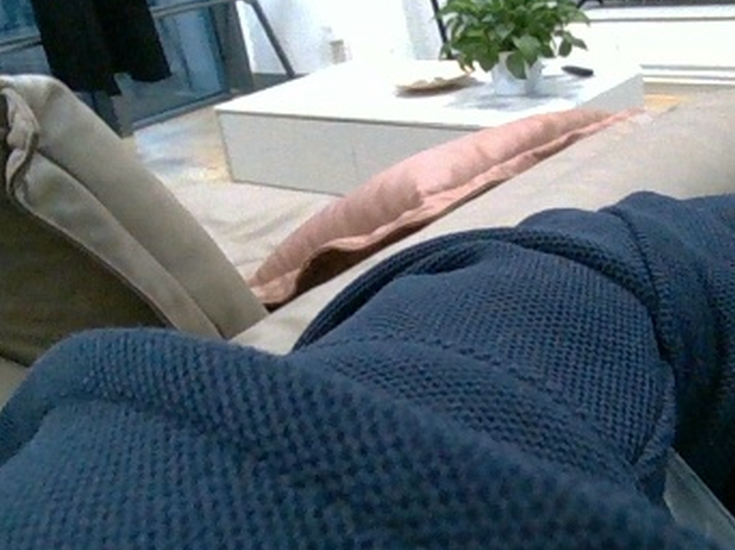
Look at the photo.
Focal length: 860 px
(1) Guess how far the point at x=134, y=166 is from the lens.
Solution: The point at x=134, y=166 lies at roughly 67.0 centimetres from the camera.
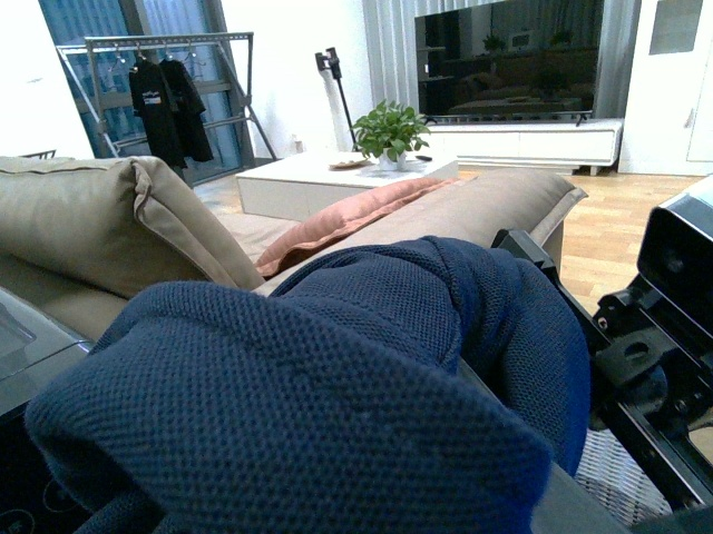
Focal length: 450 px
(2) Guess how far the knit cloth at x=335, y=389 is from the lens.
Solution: The knit cloth at x=335, y=389 lies at roughly 6.0 centimetres from the camera.
